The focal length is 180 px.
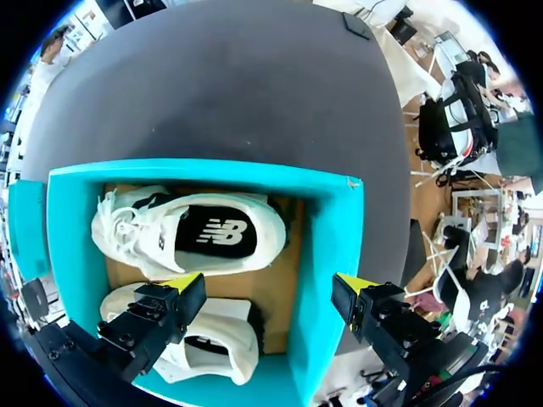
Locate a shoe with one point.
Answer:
[213,340]

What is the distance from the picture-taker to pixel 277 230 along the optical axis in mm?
139

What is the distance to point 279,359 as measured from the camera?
0.232 metres

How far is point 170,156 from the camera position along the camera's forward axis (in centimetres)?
24.2

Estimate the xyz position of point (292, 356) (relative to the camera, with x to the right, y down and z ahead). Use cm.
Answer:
(3.6, 23.9, 21.3)

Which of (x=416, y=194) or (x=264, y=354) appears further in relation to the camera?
(x=416, y=194)

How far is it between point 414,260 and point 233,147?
89.1 cm

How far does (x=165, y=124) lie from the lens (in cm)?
24.1

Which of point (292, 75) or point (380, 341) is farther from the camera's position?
point (292, 75)

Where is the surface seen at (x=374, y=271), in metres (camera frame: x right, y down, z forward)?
(0.192, 0.118, 0.275)

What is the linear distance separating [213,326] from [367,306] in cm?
18.2

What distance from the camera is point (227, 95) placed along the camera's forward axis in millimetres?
250

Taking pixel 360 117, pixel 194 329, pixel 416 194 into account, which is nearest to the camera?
pixel 194 329

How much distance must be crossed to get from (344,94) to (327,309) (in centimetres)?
34.8

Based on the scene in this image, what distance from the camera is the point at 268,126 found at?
0.256 metres

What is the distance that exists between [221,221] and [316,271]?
12.3 centimetres

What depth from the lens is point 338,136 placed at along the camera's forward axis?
0.877 ft

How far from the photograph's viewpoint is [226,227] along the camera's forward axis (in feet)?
0.660
